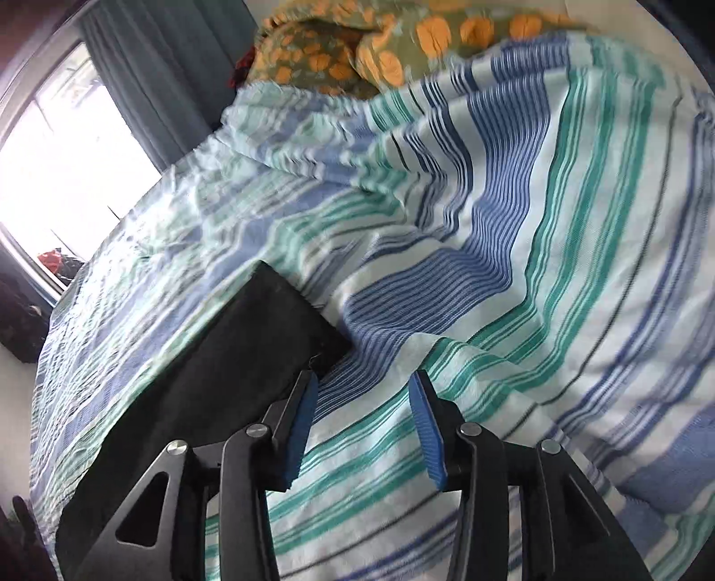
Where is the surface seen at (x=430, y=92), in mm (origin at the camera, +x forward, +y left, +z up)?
(153, -51, 160)

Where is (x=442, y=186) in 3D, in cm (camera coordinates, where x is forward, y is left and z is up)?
(21.9, -7.1, 10.8)

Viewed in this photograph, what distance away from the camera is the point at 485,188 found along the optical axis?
0.169 metres

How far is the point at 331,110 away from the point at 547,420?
1.465ft

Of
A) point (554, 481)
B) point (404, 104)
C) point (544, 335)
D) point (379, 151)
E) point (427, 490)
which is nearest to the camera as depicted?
point (554, 481)

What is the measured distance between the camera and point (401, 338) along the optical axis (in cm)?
15.9

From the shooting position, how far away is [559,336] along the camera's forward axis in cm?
12.3

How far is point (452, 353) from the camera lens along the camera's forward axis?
13.8 centimetres

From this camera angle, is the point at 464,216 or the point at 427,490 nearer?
the point at 427,490

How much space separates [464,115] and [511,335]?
0.478ft

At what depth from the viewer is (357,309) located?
0.185 meters

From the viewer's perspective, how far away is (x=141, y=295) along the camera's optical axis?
1.309 ft

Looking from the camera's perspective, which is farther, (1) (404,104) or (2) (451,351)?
(1) (404,104)

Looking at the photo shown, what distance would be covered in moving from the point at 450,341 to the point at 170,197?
948mm

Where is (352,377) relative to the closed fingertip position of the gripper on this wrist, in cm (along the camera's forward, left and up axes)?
(4.0, 0.7, -0.7)

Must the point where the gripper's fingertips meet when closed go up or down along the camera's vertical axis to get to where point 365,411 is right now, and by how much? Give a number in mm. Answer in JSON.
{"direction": "down", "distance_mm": 23}

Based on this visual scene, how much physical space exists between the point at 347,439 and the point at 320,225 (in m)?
0.182

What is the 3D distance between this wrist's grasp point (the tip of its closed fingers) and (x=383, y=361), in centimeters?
3.5

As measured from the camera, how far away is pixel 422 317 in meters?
0.166

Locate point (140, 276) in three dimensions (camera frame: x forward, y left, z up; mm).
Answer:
(453, 481, 69)

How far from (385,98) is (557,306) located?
219 mm

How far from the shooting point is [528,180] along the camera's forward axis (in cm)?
12.5

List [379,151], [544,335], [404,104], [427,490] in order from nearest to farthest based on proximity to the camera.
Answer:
1. [427,490]
2. [544,335]
3. [404,104]
4. [379,151]

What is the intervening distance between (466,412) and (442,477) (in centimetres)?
6.7

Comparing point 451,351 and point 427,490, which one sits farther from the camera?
point 451,351

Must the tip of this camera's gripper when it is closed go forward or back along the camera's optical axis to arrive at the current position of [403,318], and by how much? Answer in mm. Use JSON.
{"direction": "forward", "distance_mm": 39}

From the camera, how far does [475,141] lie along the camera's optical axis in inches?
6.02
